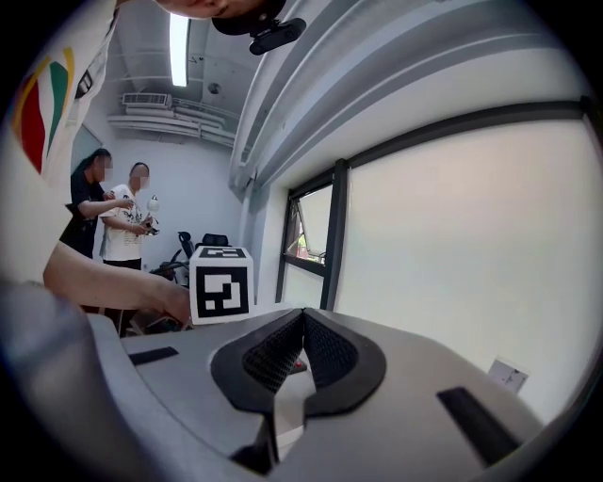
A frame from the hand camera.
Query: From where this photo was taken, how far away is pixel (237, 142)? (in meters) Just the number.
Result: 1.153
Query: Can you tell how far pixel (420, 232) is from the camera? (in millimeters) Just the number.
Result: 606
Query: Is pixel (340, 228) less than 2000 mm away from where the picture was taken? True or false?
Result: True.
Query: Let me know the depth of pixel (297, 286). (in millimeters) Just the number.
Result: 1546
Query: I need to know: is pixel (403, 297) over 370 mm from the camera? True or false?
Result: True.
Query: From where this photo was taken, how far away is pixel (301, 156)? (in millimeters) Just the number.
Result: 1055
